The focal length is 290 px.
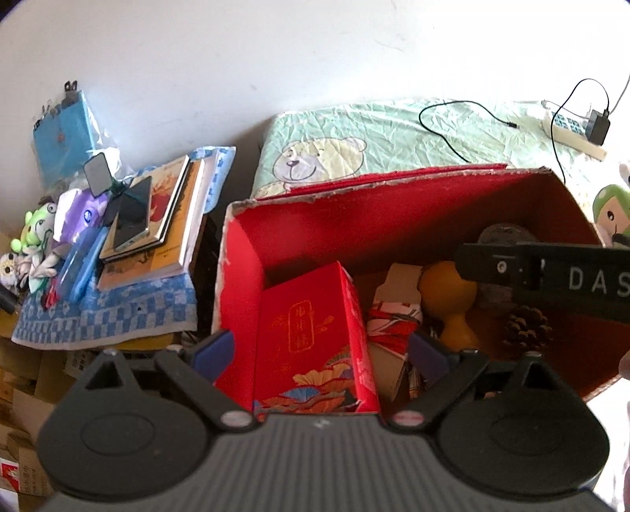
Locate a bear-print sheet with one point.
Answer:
[354,134]

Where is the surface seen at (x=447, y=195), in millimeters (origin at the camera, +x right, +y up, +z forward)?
(104, 58, 222)

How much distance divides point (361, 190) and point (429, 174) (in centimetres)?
5.5

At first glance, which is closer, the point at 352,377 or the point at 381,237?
the point at 352,377

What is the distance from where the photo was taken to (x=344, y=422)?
6.2 centimetres

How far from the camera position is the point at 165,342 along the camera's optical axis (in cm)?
25.4

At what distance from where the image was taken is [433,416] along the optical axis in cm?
6.1

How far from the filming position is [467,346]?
0.715ft

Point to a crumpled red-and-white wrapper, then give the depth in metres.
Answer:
(390,323), 0.242 metres

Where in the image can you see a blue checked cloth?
[106,315]

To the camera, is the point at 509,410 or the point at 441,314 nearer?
the point at 509,410

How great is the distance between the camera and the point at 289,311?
0.234 m

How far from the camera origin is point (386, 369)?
221mm

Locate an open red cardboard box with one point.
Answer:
(240, 276)

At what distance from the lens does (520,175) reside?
0.662ft

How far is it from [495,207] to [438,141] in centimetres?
24.5

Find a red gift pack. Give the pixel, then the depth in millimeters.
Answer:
(311,327), 216 millimeters

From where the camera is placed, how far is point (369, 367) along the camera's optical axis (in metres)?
0.212

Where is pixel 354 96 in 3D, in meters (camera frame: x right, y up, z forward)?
(0.066, 0.337, 0.514)

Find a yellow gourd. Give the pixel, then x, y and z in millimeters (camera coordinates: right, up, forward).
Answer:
[449, 295], at (110, -26, 235)

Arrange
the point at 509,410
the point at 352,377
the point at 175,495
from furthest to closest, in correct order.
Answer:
the point at 352,377 > the point at 509,410 > the point at 175,495

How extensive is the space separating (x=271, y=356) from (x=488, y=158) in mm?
424

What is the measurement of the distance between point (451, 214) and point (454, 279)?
5.6cm
